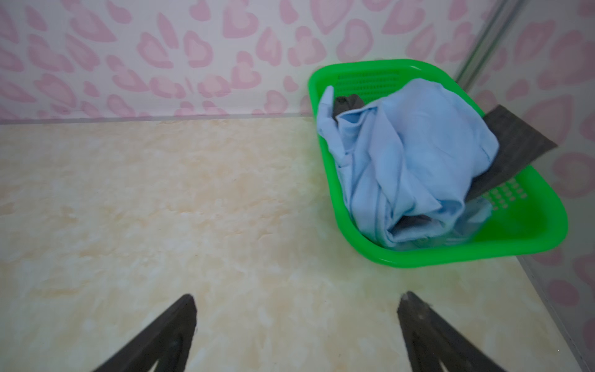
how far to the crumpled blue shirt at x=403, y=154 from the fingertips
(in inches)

7.0 in

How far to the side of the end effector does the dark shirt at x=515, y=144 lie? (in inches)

right 11.3 in

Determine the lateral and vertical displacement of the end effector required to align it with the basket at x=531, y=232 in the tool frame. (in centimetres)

right 27.5 cm / down 6.3 cm

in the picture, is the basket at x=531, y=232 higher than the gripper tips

yes

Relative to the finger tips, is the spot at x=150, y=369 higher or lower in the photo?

lower

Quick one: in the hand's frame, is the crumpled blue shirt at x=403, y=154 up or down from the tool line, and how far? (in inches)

up 0.8 in

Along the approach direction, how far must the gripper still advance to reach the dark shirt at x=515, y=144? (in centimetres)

20.0 cm

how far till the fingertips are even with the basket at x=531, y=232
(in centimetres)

12.8 cm

